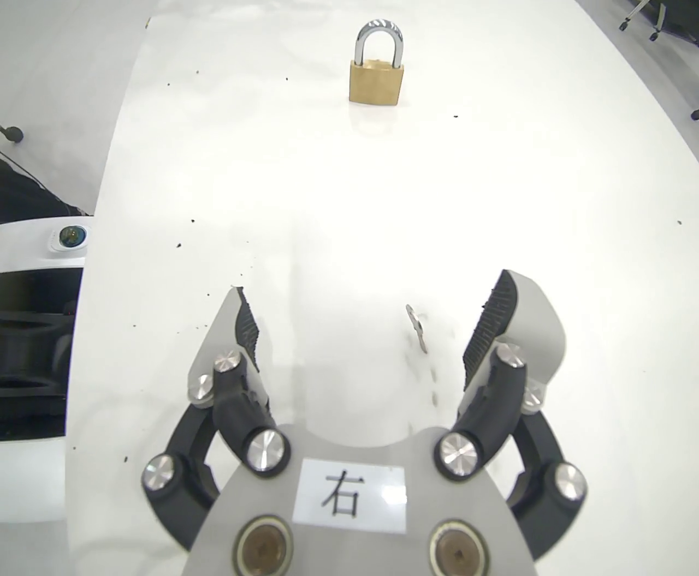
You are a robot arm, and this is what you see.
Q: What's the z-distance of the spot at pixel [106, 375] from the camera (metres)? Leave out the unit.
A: 0.152
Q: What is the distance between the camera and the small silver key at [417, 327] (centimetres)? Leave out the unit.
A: 16.6
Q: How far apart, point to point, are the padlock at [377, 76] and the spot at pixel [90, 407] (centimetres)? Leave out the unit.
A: 31.8
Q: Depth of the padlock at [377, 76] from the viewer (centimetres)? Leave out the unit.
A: 21.4
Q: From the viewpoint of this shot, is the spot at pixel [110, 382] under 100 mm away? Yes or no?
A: No.
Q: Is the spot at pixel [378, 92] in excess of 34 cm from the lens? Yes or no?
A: No.
